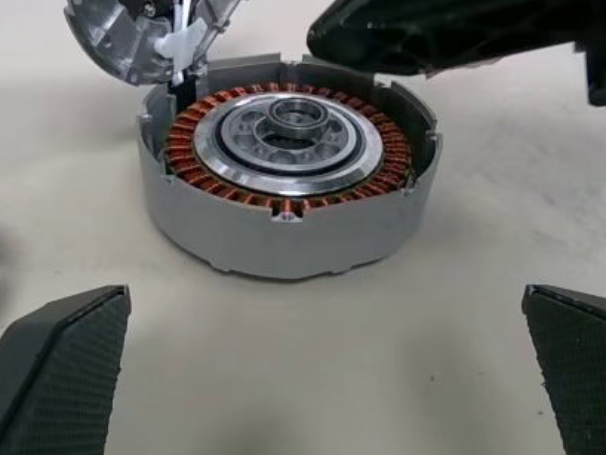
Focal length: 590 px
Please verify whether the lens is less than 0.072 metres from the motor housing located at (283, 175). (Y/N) N
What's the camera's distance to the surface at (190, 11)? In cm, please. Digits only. 19.8
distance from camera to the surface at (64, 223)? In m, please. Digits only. 0.183
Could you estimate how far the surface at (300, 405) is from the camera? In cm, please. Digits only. 13.7
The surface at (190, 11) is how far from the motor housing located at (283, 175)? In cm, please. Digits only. 7.0
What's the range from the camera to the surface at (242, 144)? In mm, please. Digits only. 183
